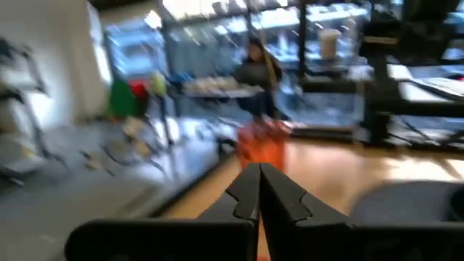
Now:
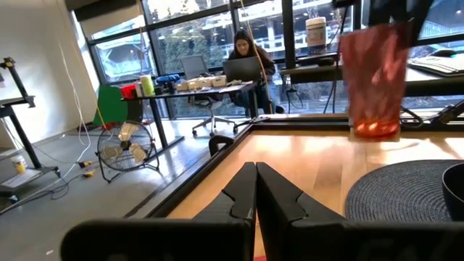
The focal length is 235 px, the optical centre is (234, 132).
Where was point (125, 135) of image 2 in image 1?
[131, 130]
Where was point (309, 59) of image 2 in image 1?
[319, 69]
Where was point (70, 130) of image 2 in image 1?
[78, 120]
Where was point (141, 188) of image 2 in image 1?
[142, 184]
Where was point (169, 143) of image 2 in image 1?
[174, 142]
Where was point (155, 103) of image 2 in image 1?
[164, 101]
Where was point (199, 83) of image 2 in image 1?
[210, 85]
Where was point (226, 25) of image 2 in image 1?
[240, 31]
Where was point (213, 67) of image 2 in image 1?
[223, 70]
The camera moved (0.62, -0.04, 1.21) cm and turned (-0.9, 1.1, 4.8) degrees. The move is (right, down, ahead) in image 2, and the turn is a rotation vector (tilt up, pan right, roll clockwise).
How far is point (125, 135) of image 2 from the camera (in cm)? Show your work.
Match in image 1: (131, 130)
Lens distortion: small
Without the rotation = (131, 130) rotated by (0.9, -1.1, -4.8) degrees = (126, 135)
Shift in x = 126 - 125 = 1 px, too small to triangulate
Estimated depth ≈ 255.1 cm
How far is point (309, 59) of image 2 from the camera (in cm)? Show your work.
Match in image 1: (319, 69)
Lens distortion: small
Without the rotation = (319, 69) rotated by (0.9, -1.1, -4.8) degrees = (309, 59)
Shift in x = 309 - 309 = 0 px, too small to triangulate
Estimated depth ≈ 106.1 cm
